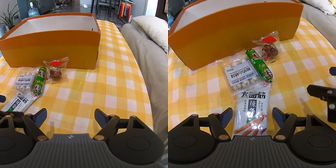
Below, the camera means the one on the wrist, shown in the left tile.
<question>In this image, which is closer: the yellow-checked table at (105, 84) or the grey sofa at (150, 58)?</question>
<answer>the yellow-checked table</answer>
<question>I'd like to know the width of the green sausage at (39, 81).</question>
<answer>0.023 m</answer>
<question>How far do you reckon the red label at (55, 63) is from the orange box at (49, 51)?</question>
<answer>0.036 m</answer>
